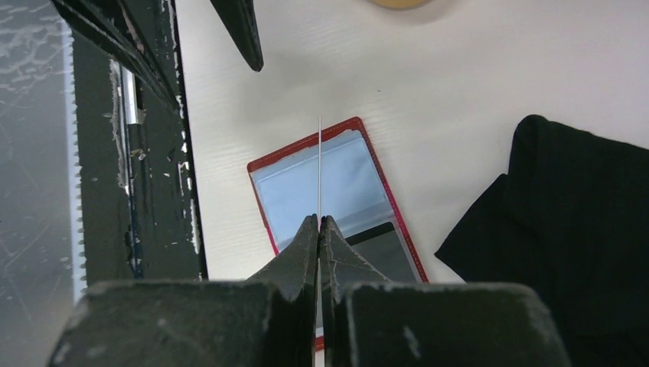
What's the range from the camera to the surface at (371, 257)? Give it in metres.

Approx. 0.243 m.

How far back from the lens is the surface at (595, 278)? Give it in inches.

Approx. 7.6 in.

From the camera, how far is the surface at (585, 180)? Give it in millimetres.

Approx. 211 mm.

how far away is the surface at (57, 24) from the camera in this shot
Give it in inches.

Approx. 13.7 in.

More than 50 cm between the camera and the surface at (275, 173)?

No.

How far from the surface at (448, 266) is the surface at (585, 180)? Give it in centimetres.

Approx. 10.4 cm.

